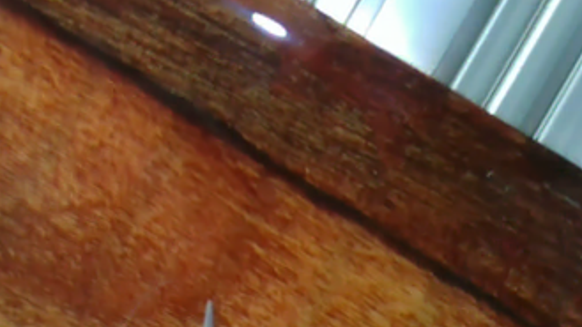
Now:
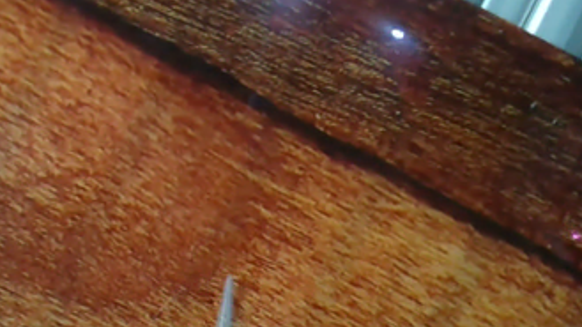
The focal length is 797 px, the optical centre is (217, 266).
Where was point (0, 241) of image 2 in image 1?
[26, 259]
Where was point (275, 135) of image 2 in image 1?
[270, 183]
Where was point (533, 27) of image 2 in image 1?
[492, 109]
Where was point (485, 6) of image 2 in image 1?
[454, 88]
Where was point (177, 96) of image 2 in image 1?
[188, 144]
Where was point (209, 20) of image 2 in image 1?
[219, 81]
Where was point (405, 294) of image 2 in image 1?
[373, 326]
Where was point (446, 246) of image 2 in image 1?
[409, 288]
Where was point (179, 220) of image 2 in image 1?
[183, 250]
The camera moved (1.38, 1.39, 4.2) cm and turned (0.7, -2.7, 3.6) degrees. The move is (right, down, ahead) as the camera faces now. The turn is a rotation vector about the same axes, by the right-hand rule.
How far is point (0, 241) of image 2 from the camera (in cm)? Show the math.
Match in image 1: (26, 259)
Lens distortion: small
With the camera's turn undone = (26, 259) rotated by (-0.7, 2.7, -3.6) degrees = (66, 279)
Shift in x = 66 - 0 = 66 px
Pixels from centre = 66 - 217 = -151 px
Depth = (focal length * move right - pixels from centre * move ahead) / shift = (797 * 1.38 - (-151) * 4.2) / 66 = (1099.86 - (-634.2)) / 66 = 1734.06 / 66 = 26.3 cm
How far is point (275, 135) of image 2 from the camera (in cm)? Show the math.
Match in image 1: (270, 183)
Lens distortion: small
With the camera's turn undone = (270, 183) rotated by (-0.7, 2.7, -3.6) degrees = (303, 188)
Shift in y = 188 - 135 = 53 px
Pixels from centre = 188 - 266 = -78 px
Depth = (focal length * move down - pixels from centre * move ahead) / shift = (797 * 1.39 - (-78) * 4.2) / 53 = (1107.83 - (-327.6)) / 53 = 1435.43 / 53 = 27.1 cm
